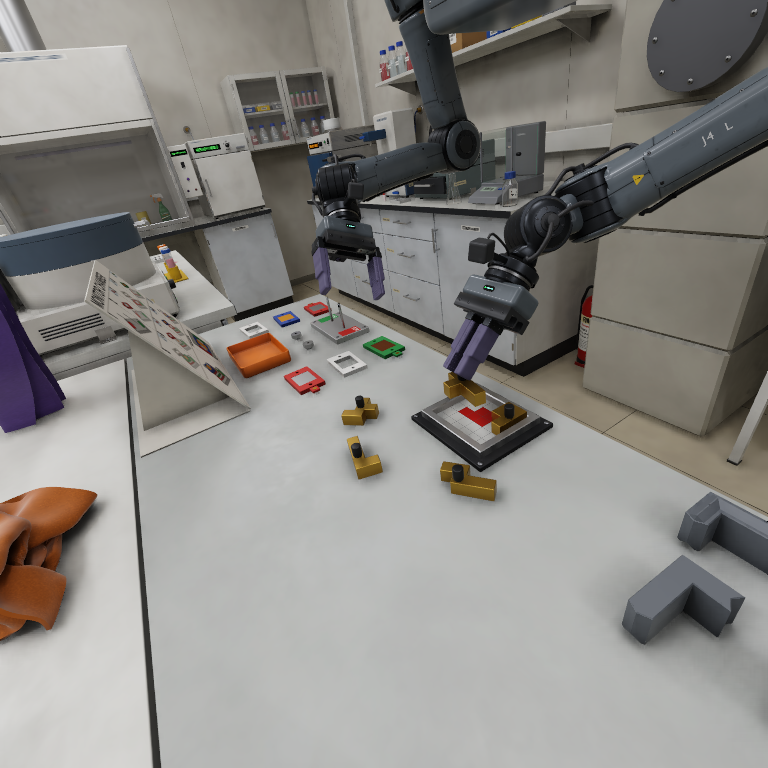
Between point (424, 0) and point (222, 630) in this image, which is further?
point (424, 0)

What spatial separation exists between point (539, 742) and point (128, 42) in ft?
15.309

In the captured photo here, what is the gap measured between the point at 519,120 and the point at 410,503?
2.614 meters

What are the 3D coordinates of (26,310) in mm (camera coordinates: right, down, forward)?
(-962, -198, 1083)

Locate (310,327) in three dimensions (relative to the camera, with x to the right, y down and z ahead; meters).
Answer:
(-0.194, -0.149, 1.065)

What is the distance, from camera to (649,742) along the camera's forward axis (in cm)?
28.4

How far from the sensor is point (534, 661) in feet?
1.104

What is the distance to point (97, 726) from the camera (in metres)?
0.346

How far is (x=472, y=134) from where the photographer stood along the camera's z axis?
2.816 ft

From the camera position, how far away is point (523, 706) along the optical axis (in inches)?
12.29

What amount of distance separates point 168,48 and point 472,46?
8.999 ft

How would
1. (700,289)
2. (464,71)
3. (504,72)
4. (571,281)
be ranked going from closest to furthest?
(700,289)
(571,281)
(504,72)
(464,71)

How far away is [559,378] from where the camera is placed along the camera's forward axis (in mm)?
2200

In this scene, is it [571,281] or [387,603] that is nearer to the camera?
[387,603]

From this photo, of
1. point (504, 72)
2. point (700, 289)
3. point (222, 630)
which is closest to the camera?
point (222, 630)

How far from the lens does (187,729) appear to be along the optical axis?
33.4cm

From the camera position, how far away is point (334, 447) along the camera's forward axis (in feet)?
2.034

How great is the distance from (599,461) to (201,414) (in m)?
0.669

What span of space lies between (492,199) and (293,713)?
2083mm

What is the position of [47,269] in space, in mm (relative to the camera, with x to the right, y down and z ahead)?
(-847, -288, 1013)

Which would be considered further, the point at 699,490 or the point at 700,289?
the point at 700,289

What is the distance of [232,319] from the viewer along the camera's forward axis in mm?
3930

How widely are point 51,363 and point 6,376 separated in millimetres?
312
